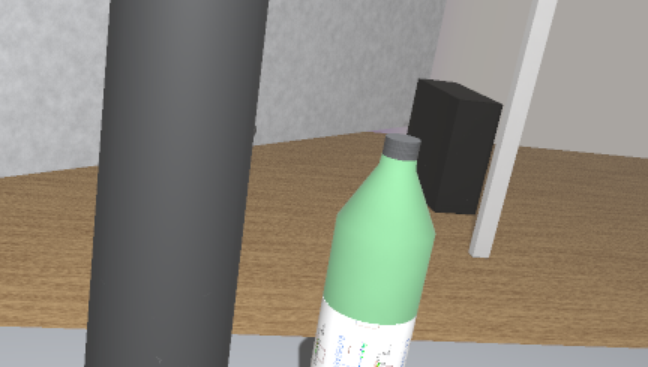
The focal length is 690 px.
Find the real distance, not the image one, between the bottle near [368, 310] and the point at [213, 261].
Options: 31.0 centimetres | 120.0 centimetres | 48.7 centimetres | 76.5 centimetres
31.0 centimetres
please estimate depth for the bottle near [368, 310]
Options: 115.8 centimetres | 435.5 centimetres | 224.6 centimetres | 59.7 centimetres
59.7 centimetres
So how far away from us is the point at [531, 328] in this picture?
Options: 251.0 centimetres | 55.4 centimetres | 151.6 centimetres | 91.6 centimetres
251.0 centimetres
